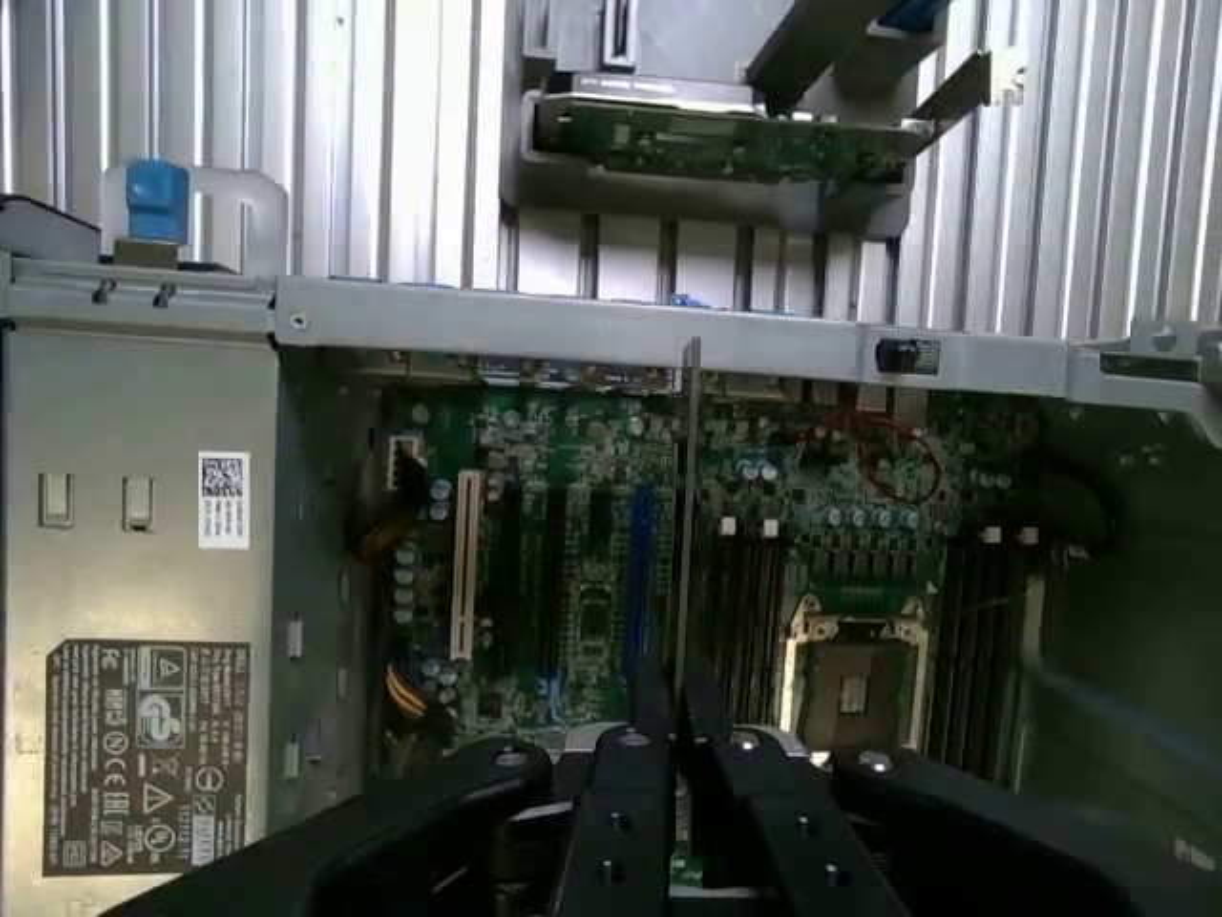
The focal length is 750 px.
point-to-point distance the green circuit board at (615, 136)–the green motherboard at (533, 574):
19.9 cm
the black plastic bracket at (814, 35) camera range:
30.6 cm
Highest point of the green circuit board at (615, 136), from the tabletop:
7.8 cm
